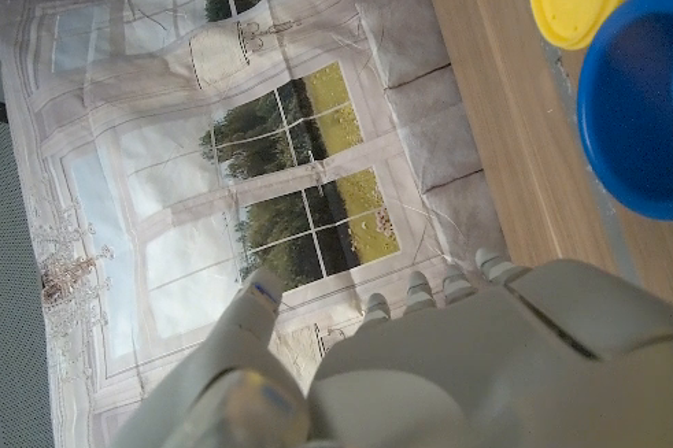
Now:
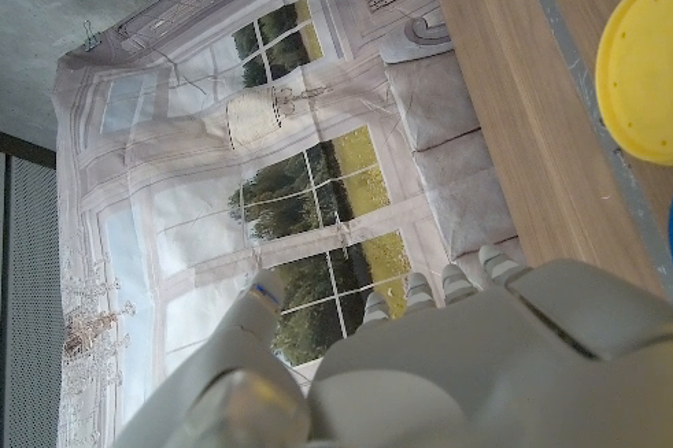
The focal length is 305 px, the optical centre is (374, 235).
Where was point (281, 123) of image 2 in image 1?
[249, 61]
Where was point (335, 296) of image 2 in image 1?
[311, 231]
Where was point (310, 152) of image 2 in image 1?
[281, 91]
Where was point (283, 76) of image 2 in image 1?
[248, 8]
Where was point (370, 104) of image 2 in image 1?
[341, 39]
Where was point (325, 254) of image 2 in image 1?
[300, 192]
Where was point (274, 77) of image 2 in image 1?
[239, 10]
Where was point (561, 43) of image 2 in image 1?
out of view
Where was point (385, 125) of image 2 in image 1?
[357, 61]
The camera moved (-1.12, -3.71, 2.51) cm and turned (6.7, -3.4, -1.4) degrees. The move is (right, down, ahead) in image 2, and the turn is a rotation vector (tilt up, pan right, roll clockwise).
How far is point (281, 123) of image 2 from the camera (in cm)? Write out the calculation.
Match in image 1: (249, 61)
Lens distortion: small, but non-square pixels can throw off triangulation
Depth ≈ 58.8 cm
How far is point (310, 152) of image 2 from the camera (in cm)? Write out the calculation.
Match in image 1: (281, 91)
Lens distortion: small, but non-square pixels can throw off triangulation
Depth ≈ 56.0 cm
